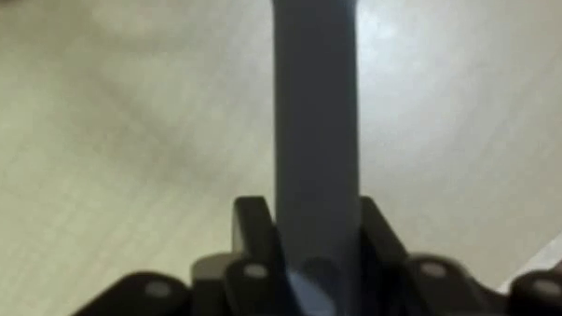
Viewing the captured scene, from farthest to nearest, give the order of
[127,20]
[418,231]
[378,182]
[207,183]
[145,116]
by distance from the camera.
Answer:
1. [418,231]
2. [378,182]
3. [207,183]
4. [145,116]
5. [127,20]

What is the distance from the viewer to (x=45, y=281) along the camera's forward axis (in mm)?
297

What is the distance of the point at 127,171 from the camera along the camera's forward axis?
28.0 centimetres

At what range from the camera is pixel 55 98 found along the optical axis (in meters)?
0.26

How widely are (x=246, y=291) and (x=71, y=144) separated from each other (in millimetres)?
168

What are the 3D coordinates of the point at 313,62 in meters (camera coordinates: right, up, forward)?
(0.007, 0.021, 0.155)

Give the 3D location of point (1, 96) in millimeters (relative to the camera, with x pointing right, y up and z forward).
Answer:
(-107, 24, 251)

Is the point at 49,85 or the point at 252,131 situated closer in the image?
the point at 49,85

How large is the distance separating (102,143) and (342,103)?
0.476 ft

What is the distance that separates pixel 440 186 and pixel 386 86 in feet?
0.20

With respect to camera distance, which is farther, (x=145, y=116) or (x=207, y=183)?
(x=207, y=183)

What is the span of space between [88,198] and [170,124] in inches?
1.90

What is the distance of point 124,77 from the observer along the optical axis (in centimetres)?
26.1

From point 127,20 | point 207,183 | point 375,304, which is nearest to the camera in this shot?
point 375,304

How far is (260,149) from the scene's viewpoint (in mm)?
292

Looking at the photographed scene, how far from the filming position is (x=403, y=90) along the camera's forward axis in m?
0.30

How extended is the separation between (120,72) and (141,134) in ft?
0.09

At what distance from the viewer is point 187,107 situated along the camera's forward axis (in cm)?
27.4

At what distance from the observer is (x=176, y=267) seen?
12.24 inches

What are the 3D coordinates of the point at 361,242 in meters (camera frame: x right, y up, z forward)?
(0.017, -0.019, 0.153)

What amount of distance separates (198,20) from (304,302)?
14.4cm

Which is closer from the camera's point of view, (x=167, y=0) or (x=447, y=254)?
(x=167, y=0)

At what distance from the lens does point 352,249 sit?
0.495ft
